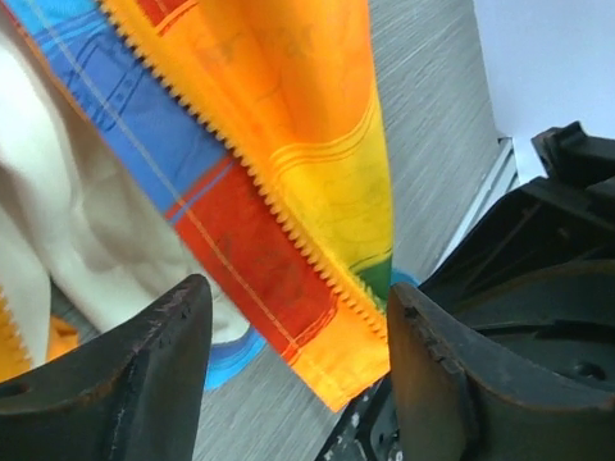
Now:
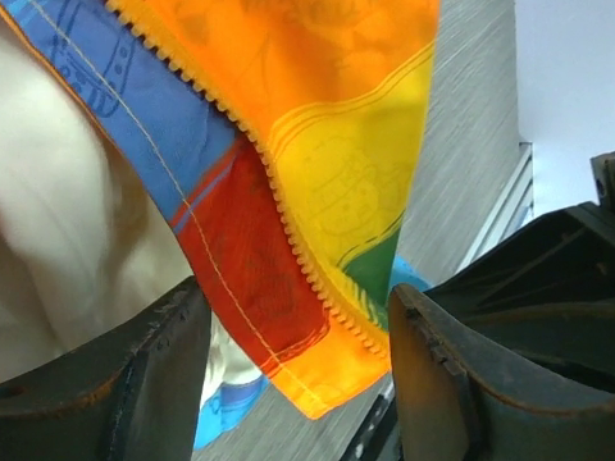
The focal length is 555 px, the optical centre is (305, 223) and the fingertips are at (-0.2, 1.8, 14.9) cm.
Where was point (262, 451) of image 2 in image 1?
[253, 406]
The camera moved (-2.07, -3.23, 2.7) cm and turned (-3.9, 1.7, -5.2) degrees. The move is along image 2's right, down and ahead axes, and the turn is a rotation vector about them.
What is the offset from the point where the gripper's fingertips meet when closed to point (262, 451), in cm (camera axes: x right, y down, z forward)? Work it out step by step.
Same point in image 1: (253, 406)
Lens distortion: small
Corrected for the turn = (253, 406) rotated by (3.9, -1.7, 5.2) degrees = (223, 360)
Disparity in y = 360 - 451 = -91 px
Pixels from centre = 360 - 223 = 137 px
Depth = (focal length · move down - pixels from centre · move ahead) / disparity = (555 · (-3.23) - 137 · 2.7) / (-91) = (-1792.65 - 369.9) / (-91) = -2162.55 / (-91) = 23.8 cm
Right of the camera = (x - centre x) · depth / focal length = (262 - 305) · 23.8 / 555 = -1.8 cm
Down from the camera = (y - centre y) · depth / focal length = (451 - 223) · 23.8 / 555 = 9.8 cm
Offset = (right, down, depth) - fingertips = (-1.8, 9.8, 23.8) - (-0.2, 1.8, 14.9) = (-1.6, 8.0, 8.9) cm
Between the fingers? no
